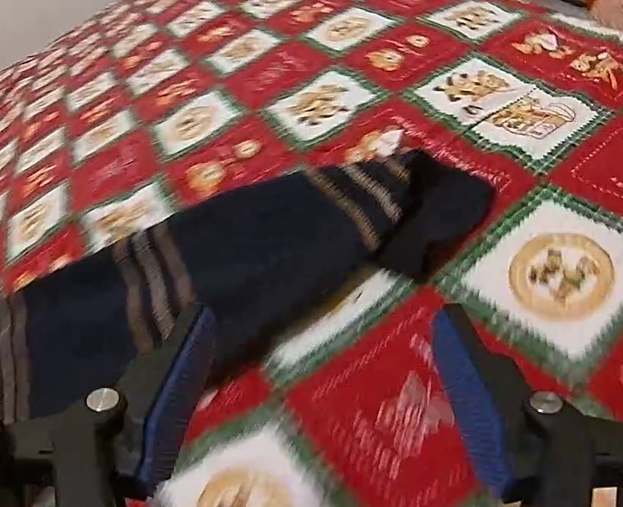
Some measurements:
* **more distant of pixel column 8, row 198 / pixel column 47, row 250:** pixel column 8, row 198
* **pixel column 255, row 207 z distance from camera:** 12.0 inches
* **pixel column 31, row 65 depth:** 35.9 inches
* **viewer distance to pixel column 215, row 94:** 17.1 inches
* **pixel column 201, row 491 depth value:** 7.9 inches
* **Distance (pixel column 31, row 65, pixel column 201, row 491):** 44.7 inches
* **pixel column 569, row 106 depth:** 10.7 inches
